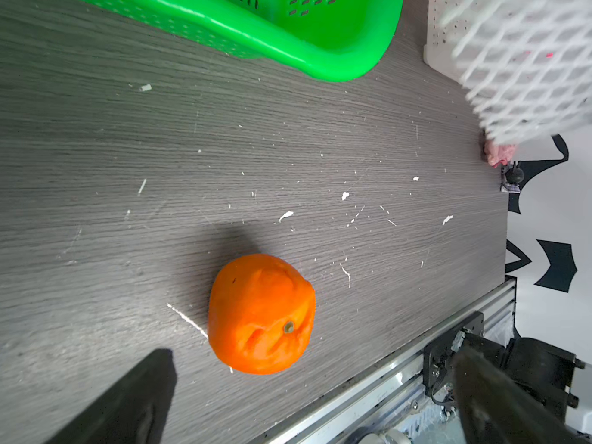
Question: From this photo, how wide is the orange at pixel (262, 297)? Roughly is fine.
Answer: Around 3 inches across.

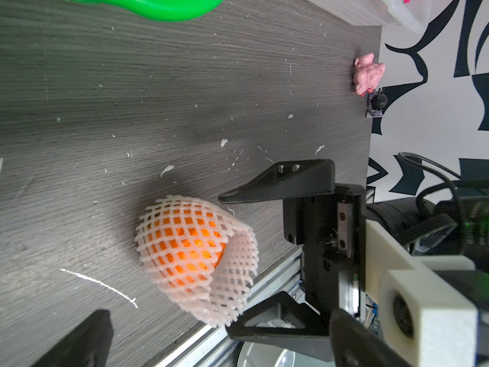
Question: From this photo, how wide is the small pink toy? Roughly is fine.
Answer: Around 2 inches across.

